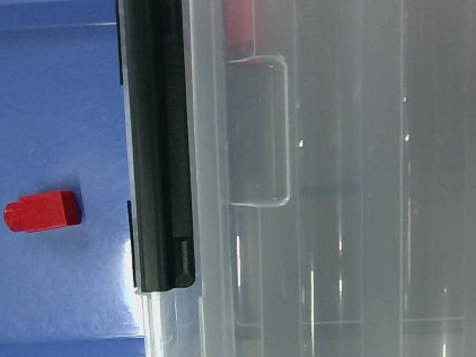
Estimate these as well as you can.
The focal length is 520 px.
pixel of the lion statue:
not in frame
